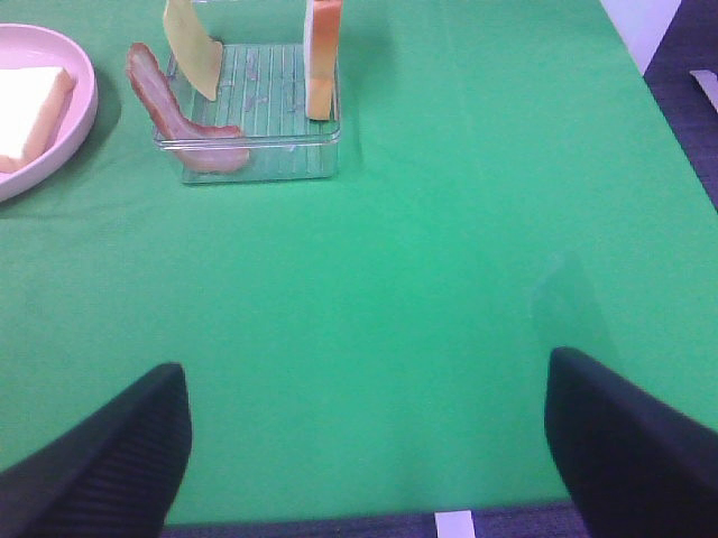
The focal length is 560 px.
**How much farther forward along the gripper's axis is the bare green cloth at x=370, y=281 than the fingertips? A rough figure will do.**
~25 cm

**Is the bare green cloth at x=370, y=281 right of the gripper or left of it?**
right

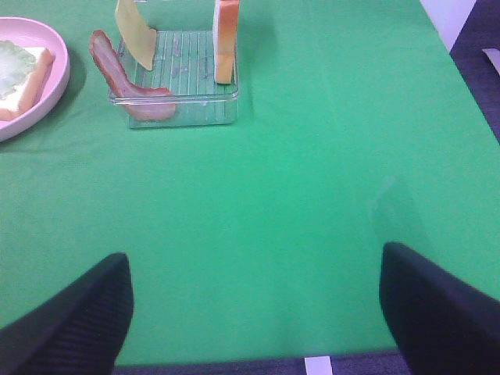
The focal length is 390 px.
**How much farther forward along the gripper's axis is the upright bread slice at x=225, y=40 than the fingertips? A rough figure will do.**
~34 cm

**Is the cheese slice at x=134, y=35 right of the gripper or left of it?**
left

